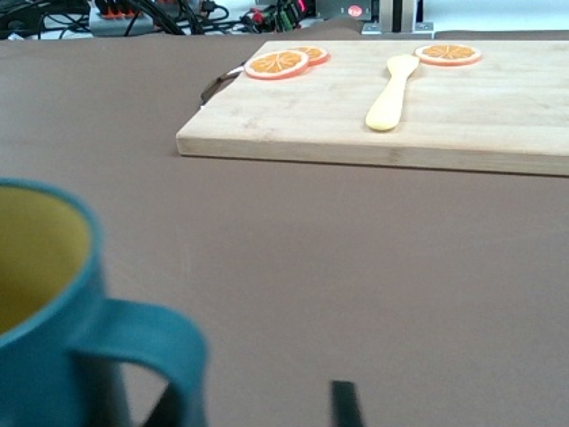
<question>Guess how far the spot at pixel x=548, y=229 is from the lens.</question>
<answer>27.5 centimetres</answer>
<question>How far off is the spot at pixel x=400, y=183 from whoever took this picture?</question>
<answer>32.7 centimetres</answer>
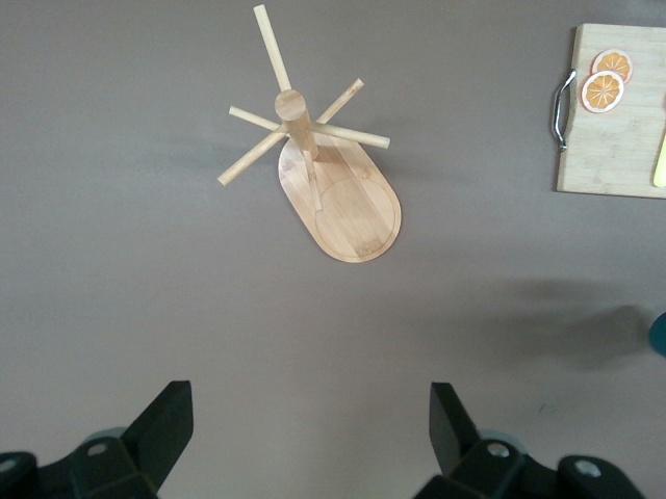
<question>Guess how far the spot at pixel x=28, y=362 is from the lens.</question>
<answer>63.5 centimetres</answer>
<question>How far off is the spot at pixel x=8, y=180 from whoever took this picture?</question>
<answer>60.1 centimetres</answer>
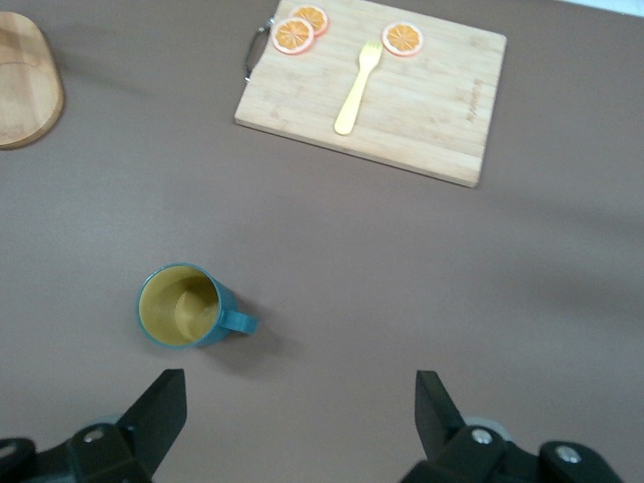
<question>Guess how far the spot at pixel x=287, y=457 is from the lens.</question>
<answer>42.7 centimetres</answer>
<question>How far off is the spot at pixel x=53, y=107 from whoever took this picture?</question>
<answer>52.4 centimetres</answer>
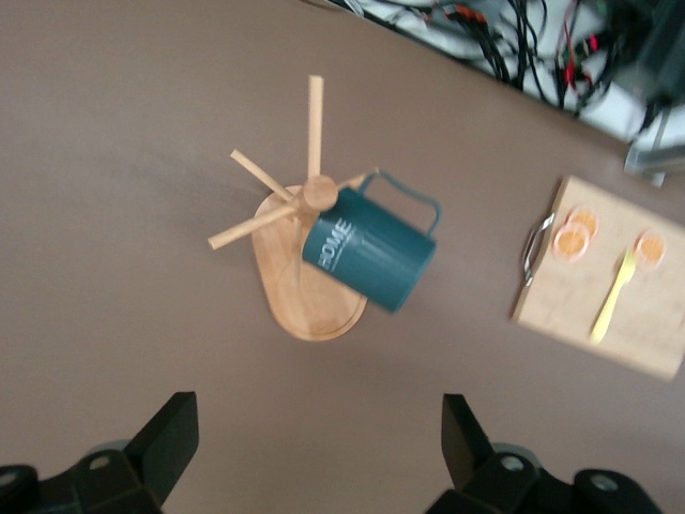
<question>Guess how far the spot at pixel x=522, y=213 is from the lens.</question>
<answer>64.6 centimetres</answer>
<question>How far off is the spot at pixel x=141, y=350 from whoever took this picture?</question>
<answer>54.8 centimetres</answer>
